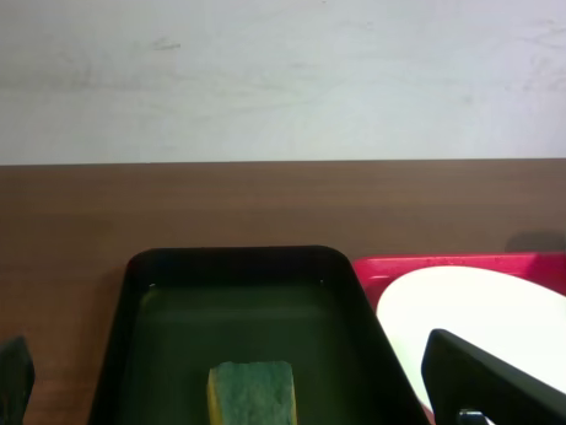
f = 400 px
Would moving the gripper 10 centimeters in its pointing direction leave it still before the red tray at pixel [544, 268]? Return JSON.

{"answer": true}

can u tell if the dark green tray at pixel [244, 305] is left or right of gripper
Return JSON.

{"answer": "right"}

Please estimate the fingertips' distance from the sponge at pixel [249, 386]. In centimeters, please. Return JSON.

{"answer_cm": 16.7}

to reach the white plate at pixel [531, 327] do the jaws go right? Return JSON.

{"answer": true}

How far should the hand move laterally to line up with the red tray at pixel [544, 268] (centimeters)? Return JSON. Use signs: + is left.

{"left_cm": -30.8}

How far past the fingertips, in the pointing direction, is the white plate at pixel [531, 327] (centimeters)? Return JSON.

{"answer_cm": 17.9}

